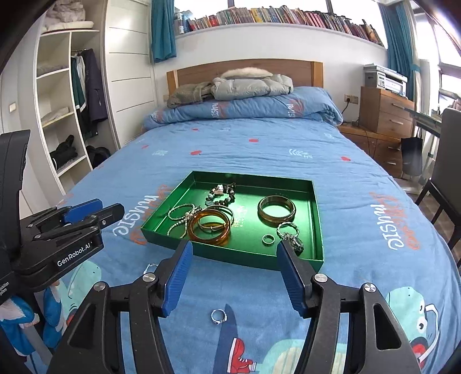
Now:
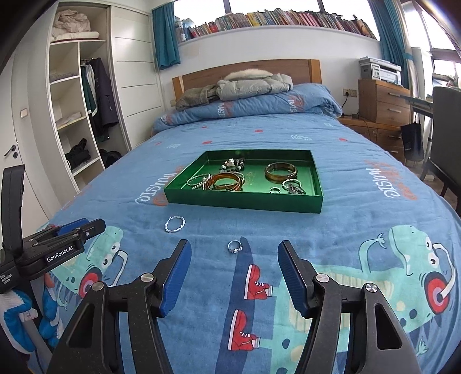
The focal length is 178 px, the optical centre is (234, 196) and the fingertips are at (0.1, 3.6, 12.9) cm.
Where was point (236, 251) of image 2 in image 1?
[219, 322]
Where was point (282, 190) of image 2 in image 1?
[276, 238]
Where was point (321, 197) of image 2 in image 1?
[321, 255]
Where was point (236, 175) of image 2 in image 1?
[225, 212]
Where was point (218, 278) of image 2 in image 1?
[201, 350]
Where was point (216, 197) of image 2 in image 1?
[200, 249]
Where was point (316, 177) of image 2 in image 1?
[316, 219]
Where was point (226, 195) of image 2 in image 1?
[212, 249]
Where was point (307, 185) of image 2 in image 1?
[306, 232]
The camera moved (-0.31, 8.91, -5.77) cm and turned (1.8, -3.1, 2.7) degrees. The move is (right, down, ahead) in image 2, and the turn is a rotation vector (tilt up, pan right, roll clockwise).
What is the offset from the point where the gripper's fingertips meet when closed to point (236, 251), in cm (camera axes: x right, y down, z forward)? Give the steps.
Same point in image 1: (219, 322)
Lens distortion: too large to triangulate
Depth by eye ~ 23.5 cm
Right of the camera ~ 0.2 cm
Down from the camera ~ 7.5 cm
From the fingertips = (right, down, depth) - fingertips = (0.2, 7.5, 23.5) - (0.1, 3.6, 12.9) = (0.1, 3.9, 10.6) cm
Between the fingers? no
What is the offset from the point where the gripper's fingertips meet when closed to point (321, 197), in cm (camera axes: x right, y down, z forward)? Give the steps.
Same point in image 1: (321, 255)
Lens distortion: too large to triangulate
Depth by eye ~ 25.7 cm
Right of the camera ~ 13.7 cm
Down from the camera ~ 0.2 cm
From the fingertips = (right, down, depth) - fingertips = (13.7, 0.2, 25.7) - (0.1, 3.6, 12.9) = (13.6, -3.4, 12.8) cm
Between the fingers? no
